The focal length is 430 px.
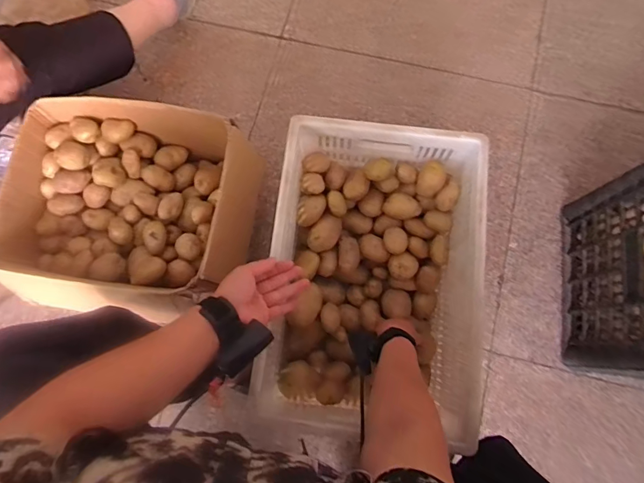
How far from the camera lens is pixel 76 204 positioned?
2.824 ft

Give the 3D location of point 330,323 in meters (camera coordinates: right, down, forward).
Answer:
(0.017, 0.157, 0.818)

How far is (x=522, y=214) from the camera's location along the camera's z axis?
97.7 centimetres

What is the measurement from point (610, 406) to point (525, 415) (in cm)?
18.5

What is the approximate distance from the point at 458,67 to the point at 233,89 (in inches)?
21.68

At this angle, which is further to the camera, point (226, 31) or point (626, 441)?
point (226, 31)

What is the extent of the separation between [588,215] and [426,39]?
57.1 cm

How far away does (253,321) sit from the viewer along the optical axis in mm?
539

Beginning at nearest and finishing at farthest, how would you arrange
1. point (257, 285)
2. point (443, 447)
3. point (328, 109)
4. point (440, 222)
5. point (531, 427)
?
point (443, 447) < point (257, 285) < point (440, 222) < point (531, 427) < point (328, 109)

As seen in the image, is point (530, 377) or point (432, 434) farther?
point (530, 377)

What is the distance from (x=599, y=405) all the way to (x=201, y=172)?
966mm

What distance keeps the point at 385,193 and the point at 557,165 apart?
457 mm

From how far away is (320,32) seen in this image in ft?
3.507

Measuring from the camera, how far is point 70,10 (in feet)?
3.174

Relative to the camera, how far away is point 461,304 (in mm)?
677

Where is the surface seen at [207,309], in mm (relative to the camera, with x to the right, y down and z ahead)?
(-143, 85, 535)

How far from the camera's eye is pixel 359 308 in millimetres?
836

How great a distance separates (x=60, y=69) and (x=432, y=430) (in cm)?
93.0

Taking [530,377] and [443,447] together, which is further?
[530,377]

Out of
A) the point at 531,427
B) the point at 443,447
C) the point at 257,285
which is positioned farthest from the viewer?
the point at 531,427

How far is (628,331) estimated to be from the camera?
749 mm

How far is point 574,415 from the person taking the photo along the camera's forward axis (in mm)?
891

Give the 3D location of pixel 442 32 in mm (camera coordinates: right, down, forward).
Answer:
(306, -530, 1085)
